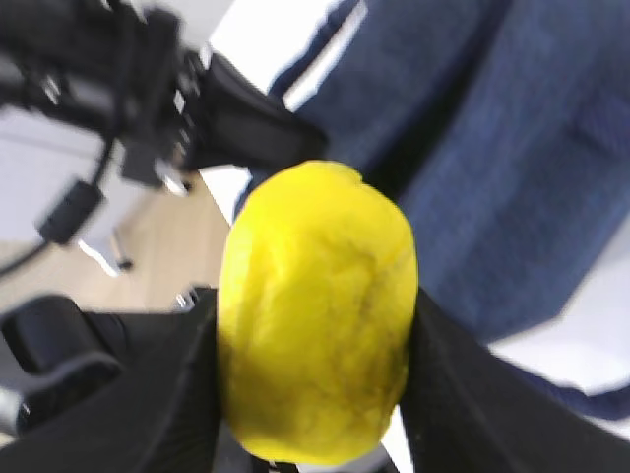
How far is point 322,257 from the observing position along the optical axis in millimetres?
97

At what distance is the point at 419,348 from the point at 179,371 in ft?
0.146

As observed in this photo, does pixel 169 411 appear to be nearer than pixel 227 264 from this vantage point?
Yes

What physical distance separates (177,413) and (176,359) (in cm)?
1.5

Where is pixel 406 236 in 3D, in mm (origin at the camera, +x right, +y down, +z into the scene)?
(20, 4, 106)

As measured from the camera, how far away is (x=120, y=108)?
23.5cm

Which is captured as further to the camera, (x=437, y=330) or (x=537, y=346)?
(x=537, y=346)

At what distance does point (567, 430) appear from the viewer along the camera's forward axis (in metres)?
0.064

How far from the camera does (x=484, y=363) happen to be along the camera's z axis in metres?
0.083

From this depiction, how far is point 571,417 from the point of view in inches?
2.68

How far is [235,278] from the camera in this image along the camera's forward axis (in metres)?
0.099

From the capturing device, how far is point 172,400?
72 millimetres

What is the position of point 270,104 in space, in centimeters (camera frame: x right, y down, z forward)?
(-2.5, -6.0, 25.4)

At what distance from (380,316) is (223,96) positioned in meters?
0.177

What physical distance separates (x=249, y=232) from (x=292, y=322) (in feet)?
0.068

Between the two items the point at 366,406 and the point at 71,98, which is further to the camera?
the point at 71,98

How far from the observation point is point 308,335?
10.0 centimetres

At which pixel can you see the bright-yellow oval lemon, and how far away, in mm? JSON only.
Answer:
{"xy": [315, 310], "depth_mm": 99}
